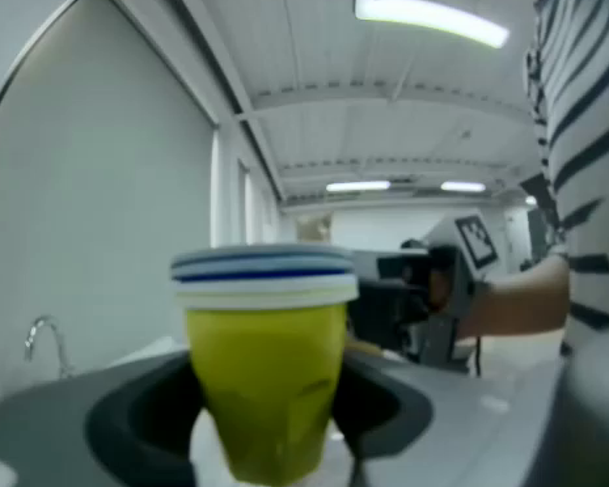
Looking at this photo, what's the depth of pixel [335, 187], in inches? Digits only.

141.6

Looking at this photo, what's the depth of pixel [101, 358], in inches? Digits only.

16.3

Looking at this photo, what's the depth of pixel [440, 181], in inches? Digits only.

173.3

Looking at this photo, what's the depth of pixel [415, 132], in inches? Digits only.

103.6

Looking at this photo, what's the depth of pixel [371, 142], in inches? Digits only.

113.1

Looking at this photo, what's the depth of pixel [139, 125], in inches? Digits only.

27.4

